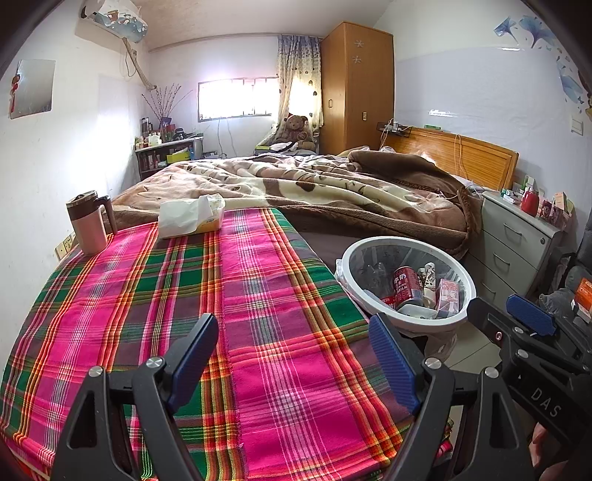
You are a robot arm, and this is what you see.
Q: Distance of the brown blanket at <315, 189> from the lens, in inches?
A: 31.7 inches
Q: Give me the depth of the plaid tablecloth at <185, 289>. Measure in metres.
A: 0.300 metres
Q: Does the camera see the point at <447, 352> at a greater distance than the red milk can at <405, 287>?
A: no
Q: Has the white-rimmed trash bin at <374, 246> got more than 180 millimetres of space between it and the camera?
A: yes
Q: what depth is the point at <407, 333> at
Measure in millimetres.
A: 251 millimetres
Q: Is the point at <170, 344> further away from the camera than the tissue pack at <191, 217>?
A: no
